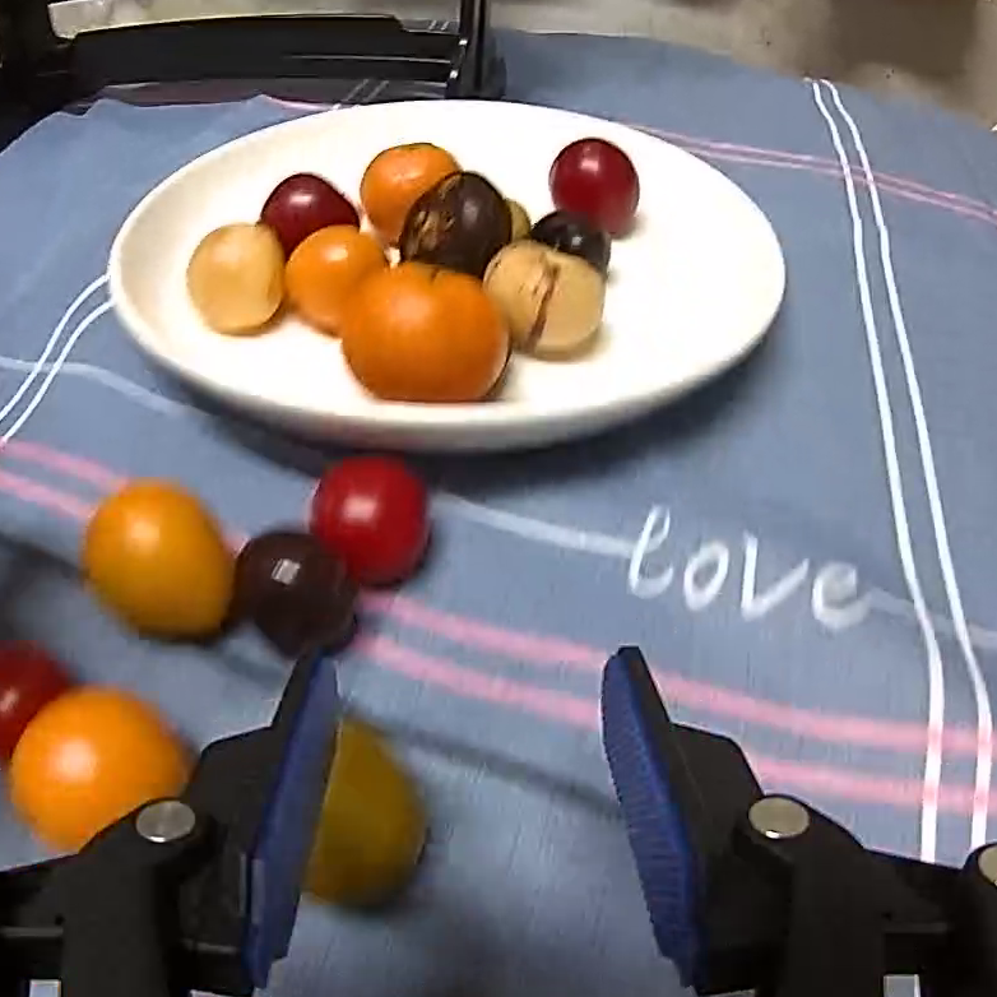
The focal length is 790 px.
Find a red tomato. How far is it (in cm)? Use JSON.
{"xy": [369, 511], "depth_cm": 19.3}
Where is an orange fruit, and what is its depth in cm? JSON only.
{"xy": [425, 333], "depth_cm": 19.3}
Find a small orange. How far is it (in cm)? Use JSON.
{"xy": [333, 259], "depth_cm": 25.2}
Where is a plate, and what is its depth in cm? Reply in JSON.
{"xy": [694, 287], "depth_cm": 28.8}
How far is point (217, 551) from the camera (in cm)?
18.3
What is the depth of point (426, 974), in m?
0.133
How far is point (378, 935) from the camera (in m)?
0.140
